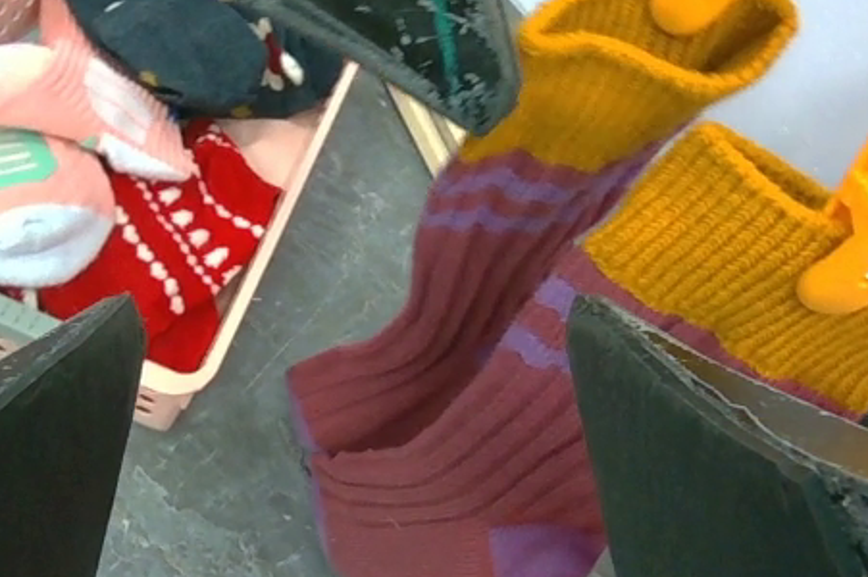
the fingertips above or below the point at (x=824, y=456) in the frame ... above
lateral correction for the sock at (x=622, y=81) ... right
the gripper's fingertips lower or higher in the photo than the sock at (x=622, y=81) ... lower
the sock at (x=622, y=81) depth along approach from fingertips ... 4.8 cm
